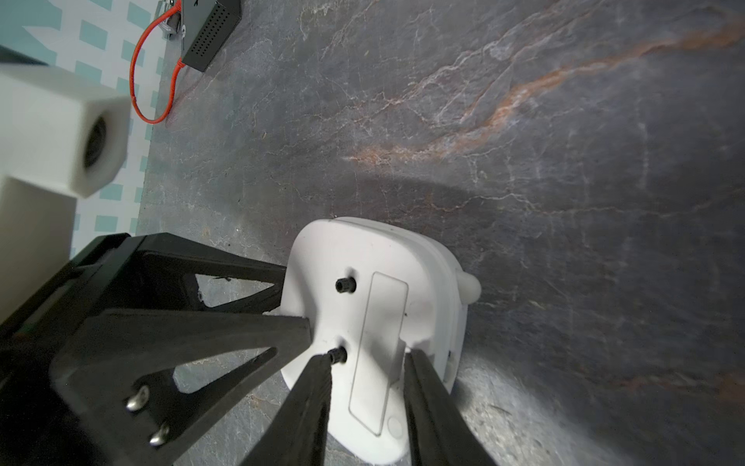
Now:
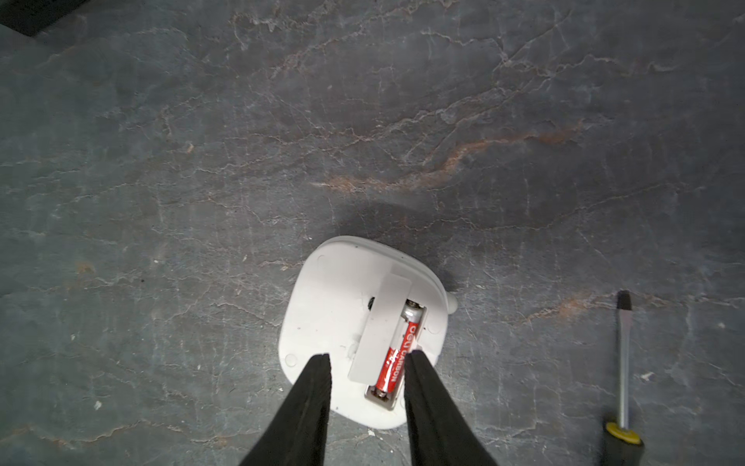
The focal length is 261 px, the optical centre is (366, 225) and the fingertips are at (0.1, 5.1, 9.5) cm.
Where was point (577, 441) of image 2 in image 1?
out of view
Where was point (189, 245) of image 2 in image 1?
[255, 218]
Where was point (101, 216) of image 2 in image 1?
[216, 193]
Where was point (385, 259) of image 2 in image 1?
[366, 234]
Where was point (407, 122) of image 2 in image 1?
[444, 72]
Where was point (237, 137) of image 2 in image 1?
[292, 120]
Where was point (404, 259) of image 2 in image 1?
[395, 233]
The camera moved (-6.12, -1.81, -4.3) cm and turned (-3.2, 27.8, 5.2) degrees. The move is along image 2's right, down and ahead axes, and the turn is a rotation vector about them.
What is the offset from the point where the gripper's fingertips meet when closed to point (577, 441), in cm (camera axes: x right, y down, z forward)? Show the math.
In image 1: out of view, so can't triangulate
Depth ≈ 16.3 cm
Right of the camera ≈ 13.2 cm
Down from the camera ≈ 12.6 cm
From the fingertips = (right, down, depth) - fingertips = (13.2, 12.6, 16.3) - (0.1, 5.1, 9.5) = (13.1, 7.5, 6.8) cm
Would closing now pinch that exact spot? no
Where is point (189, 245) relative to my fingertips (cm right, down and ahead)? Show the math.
In image 1: (255, 218)
Lens distortion: small
Without the rotation = (255, 218) rotated by (3.2, -27.8, -5.2) degrees = (44, 219)
Shift in x = 44 - 189 = -145 px
Pixels from centre = 44 - 366 = -322 px
Depth = (focal length * move right - pixels from centre * move ahead) / shift = (261 * (-6.12) - (-322) * (-4.3)) / (-145) = (-1597.32 - 1384.6) / (-145) = -2981.92 / (-145) = 20.6 cm
Right of the camera ≈ -14.1 cm
Down from the camera ≈ 1.5 cm
From the fingertips = (right, down, depth) - fingertips = (-14.1, 1.5, 20.6) - (0.1, 5.1, 9.5) = (-14.2, -3.6, 11.1) cm
Would closing now pinch that exact spot? no
